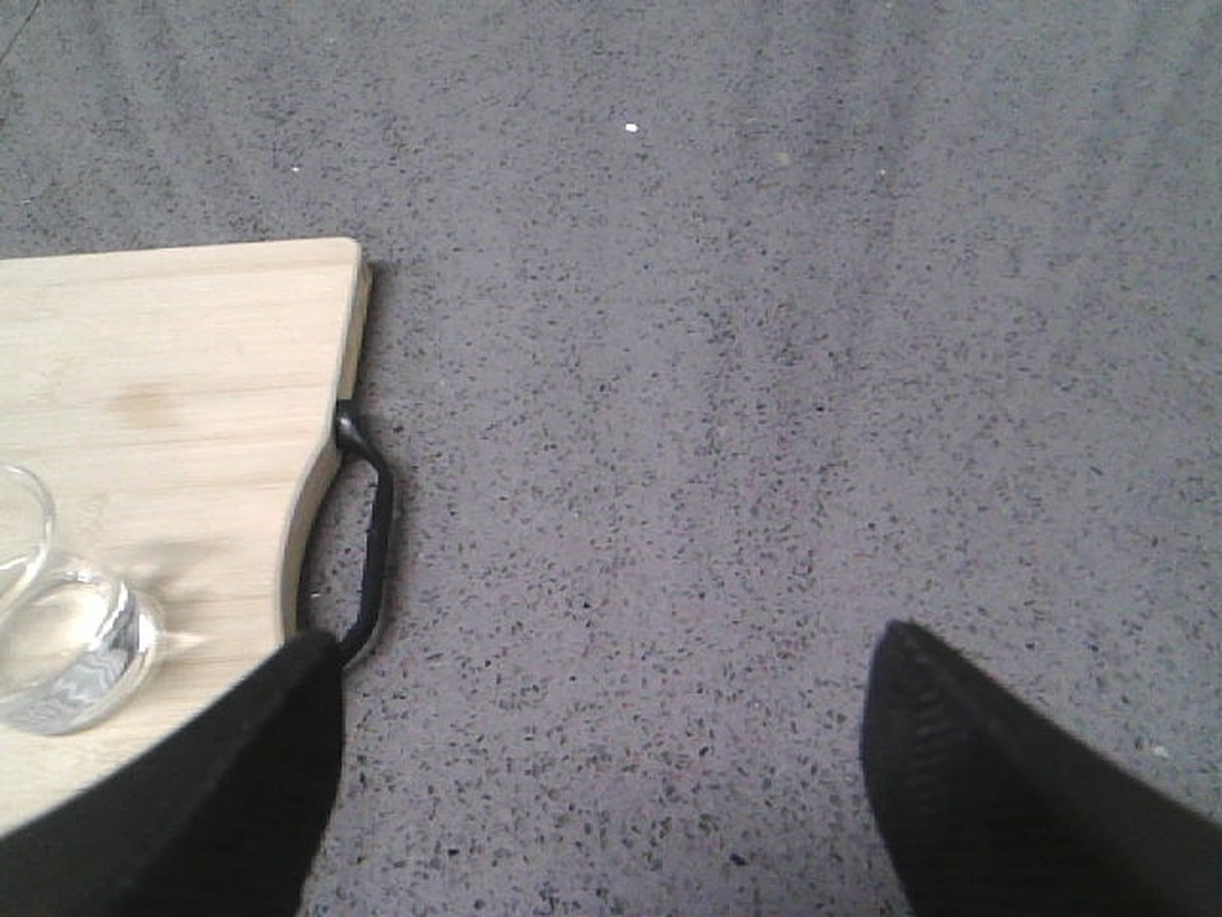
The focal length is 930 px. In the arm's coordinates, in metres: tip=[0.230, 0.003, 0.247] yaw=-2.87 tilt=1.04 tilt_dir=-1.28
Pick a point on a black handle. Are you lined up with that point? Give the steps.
Black handle: pixel (350, 438)
Where the gripper would land if lowered vertically: below the image
Error right in the image ~ -0.091 m
Error up in the image ~ 0.147 m
Image right, in the arm's axes = (cos(yaw), sin(yaw)) = (cos(-2.87), sin(-2.87)) = (-0.963, -0.268)
Image up, in the arm's axes = (-sin(yaw), cos(yaw)) = (0.268, -0.963)
Move = error right * image right + error up * image up = -0.091 * (-0.963, -0.268) + 0.147 * (0.268, -0.963) = (0.127, -0.117) m
Target = tip + move = (0.230, 0.003) + (0.127, -0.117) = (0.357, -0.114) m
Distance to move = sqrt(0.127**2 + (-0.117)**2) = 0.173 m
Lined up (within 0.02 m)? 0.173 >= 0.02, so no
